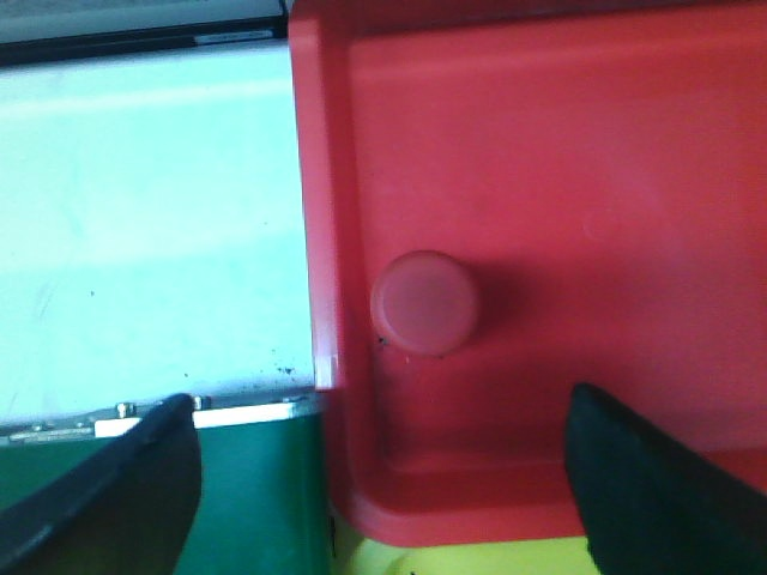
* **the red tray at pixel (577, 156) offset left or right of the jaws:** 3.6 in to the right.
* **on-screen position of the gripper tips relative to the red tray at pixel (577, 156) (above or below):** Below.
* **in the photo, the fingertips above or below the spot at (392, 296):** Below.
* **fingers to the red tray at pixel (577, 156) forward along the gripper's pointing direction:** 7.5 in.
